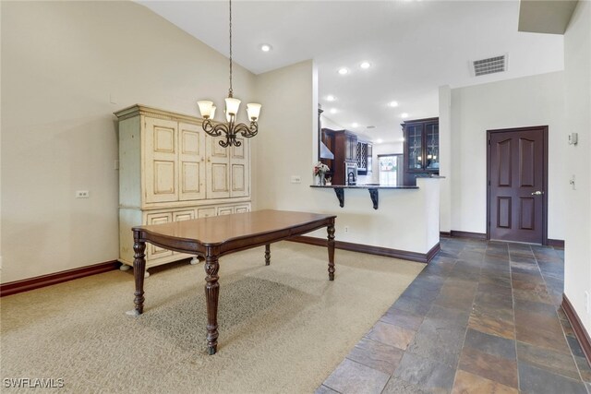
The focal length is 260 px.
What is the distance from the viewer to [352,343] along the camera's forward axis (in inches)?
74.1

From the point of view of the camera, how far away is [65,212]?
3119 mm

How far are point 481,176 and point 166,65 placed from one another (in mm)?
5978

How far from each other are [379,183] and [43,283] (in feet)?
38.0

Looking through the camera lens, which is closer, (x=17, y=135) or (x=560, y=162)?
(x=17, y=135)

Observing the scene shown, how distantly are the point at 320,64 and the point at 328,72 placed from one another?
365mm

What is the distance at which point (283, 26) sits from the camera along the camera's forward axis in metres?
3.83

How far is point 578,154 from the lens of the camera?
1.98 meters

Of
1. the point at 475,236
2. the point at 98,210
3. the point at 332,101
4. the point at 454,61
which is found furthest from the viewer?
the point at 332,101

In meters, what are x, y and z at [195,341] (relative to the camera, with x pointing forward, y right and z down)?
(1.92, -0.73, 1.05)

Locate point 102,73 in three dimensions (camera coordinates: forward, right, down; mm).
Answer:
(3371, -2451, -1575)

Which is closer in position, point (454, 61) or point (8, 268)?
point (8, 268)

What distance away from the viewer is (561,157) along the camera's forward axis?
4.51m

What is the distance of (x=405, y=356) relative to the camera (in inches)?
68.4

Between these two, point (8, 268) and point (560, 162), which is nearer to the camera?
point (8, 268)

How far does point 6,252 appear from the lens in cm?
274

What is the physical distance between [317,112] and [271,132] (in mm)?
1010

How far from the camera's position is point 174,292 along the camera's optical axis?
2807 millimetres

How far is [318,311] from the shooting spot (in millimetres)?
2350

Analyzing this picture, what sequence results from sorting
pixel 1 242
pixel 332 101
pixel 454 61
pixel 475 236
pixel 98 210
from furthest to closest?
1. pixel 332 101
2. pixel 475 236
3. pixel 454 61
4. pixel 98 210
5. pixel 1 242

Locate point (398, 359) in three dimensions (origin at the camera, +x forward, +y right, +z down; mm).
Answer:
(1710, 665, 1049)

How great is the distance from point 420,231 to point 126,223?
3.99 meters

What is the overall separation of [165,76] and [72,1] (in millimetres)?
1204
